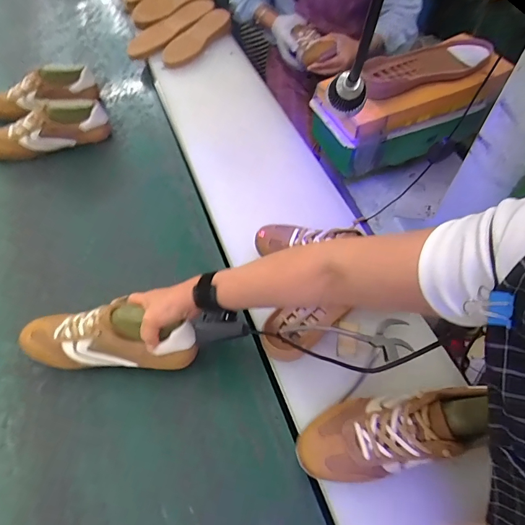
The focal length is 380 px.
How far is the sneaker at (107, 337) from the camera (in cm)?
57.9
